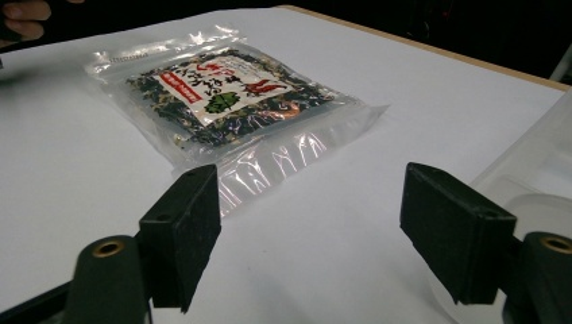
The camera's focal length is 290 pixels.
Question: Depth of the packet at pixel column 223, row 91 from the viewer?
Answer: 279mm

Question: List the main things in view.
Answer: black gripper jaws, clear labelled packet, white table, translucent plastic container, part of a hand

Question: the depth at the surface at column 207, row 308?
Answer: 146mm

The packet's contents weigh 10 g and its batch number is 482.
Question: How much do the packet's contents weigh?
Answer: The packet's contents weigh 10 g.

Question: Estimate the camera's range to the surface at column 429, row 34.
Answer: 1720mm

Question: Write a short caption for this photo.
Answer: A robot gripper faces a clear packet of dark, dried-looking bits on a white table.

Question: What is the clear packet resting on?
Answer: on the white table

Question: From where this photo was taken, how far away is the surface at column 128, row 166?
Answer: 226mm

